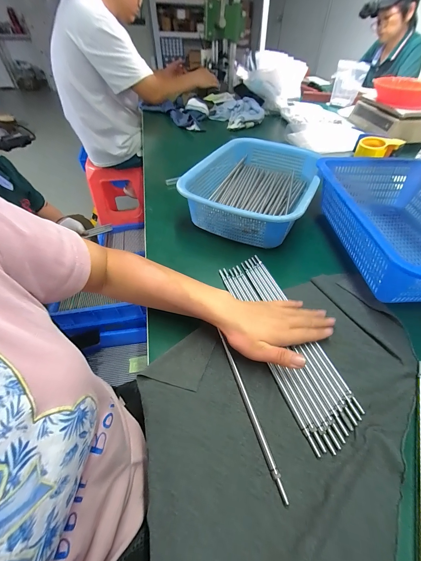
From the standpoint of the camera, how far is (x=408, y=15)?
1.011m

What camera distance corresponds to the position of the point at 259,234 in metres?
0.441

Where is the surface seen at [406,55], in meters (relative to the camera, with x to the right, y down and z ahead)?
(0.947, -1.086, 1.093)

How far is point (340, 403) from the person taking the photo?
0.278 m

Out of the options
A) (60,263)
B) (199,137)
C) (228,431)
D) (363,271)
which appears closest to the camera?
(60,263)

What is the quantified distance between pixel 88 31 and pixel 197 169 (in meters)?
0.723

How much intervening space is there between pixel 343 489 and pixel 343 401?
83 millimetres

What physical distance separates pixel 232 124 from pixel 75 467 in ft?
3.270

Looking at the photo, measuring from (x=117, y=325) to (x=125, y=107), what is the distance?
0.912 metres

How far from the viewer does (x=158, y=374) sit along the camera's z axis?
1.024 feet

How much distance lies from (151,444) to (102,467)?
0.057m

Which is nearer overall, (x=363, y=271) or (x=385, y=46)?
(x=363, y=271)

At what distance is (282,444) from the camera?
26.0 centimetres

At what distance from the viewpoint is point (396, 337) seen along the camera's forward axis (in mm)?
332

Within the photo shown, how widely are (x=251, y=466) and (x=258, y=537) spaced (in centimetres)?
4.9

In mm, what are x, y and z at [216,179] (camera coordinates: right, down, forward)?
(18, -235, 571)

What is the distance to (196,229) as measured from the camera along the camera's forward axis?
1.684ft

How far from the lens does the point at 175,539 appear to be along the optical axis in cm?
21.7

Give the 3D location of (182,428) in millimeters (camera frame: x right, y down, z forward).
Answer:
(-29, 160, 275)

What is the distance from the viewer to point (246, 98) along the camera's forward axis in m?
0.984

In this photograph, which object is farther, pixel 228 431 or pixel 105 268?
pixel 105 268

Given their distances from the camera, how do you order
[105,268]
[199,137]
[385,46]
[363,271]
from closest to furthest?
[105,268], [363,271], [199,137], [385,46]

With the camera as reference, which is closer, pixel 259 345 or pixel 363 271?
pixel 259 345
